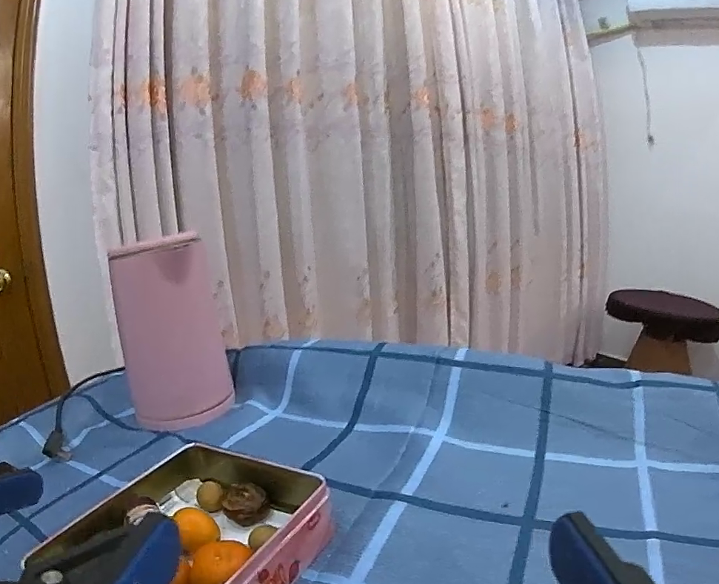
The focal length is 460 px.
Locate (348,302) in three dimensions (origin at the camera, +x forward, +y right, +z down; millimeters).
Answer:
(1453, -35, 33)

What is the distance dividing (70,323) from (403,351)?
96.8cm

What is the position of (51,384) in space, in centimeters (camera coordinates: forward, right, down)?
(100.8, -83.8, 20.6)

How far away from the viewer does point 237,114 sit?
1177 mm

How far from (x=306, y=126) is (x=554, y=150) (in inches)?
52.71

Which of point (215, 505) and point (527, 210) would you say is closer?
point (215, 505)

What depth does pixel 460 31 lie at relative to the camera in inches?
61.25

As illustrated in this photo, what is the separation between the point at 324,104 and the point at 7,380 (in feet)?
3.966

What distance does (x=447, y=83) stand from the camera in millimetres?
1550

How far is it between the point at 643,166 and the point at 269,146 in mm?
2085

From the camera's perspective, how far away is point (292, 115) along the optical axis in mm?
1259

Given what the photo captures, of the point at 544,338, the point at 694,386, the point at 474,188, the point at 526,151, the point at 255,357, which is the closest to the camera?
the point at 694,386

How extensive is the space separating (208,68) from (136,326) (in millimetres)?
904

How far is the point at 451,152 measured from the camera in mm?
1599

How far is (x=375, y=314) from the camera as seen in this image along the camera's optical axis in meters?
1.525

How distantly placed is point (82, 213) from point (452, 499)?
1149 mm

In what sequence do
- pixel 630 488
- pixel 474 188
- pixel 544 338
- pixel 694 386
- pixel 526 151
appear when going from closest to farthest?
1. pixel 630 488
2. pixel 694 386
3. pixel 474 188
4. pixel 526 151
5. pixel 544 338

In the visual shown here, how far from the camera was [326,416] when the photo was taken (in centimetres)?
50.7

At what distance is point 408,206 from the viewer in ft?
5.088

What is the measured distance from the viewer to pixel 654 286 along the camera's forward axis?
2193mm

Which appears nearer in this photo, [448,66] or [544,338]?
[448,66]

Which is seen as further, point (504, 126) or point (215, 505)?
point (504, 126)

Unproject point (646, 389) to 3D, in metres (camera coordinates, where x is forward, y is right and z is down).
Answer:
(0.407, 0.308, 0.089)
